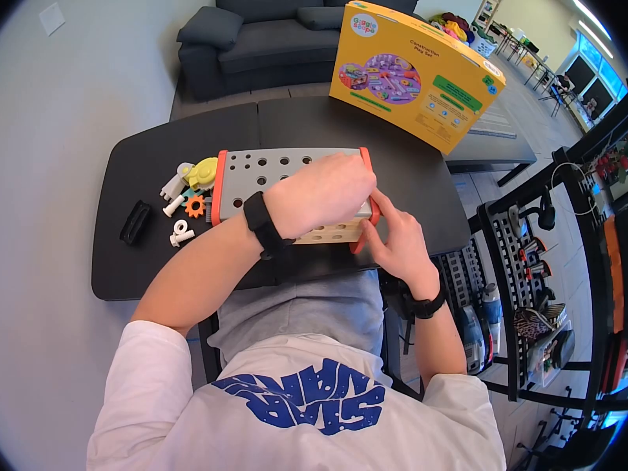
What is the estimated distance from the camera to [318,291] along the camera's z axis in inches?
19.47

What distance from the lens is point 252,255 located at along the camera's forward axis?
234mm

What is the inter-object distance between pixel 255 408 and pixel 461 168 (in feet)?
4.664

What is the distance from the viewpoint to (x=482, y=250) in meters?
1.161

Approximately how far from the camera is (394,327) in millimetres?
613

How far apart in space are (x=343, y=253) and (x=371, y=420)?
0.331 m

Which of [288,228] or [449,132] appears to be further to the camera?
[449,132]

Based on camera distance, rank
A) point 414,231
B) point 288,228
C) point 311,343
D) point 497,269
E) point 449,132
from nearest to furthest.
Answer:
point 288,228 → point 414,231 → point 311,343 → point 449,132 → point 497,269

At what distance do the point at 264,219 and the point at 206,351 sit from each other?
0.542 m

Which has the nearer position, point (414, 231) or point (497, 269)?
point (414, 231)

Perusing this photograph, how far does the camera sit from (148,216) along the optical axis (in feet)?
1.475

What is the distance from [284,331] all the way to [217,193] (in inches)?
11.59

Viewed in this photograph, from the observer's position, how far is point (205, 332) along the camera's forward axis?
56.7 centimetres

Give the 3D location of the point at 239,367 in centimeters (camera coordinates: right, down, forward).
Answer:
(-12.5, 22.5, 35.2)

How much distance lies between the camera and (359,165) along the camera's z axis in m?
0.247

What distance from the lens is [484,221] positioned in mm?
792

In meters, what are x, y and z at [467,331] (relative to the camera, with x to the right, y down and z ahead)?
(0.815, 0.499, 1.006)

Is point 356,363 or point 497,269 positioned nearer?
point 356,363

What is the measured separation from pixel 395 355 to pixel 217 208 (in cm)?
60.7

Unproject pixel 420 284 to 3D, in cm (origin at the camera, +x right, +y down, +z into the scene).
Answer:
(15.3, 6.9, 31.7)

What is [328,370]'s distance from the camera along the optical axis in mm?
308

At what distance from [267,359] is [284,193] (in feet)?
0.917

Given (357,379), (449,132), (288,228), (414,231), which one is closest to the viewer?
(288,228)
